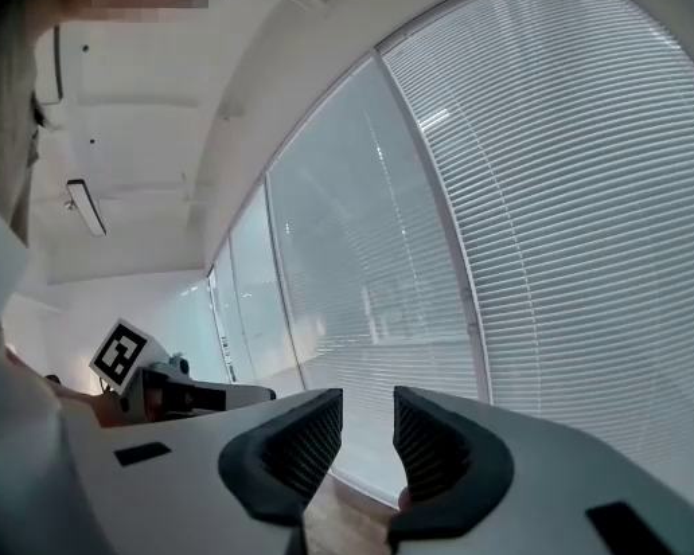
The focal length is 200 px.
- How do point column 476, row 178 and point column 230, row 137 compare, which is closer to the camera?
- point column 476, row 178
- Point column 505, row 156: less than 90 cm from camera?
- yes
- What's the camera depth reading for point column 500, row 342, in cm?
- 49.9 cm
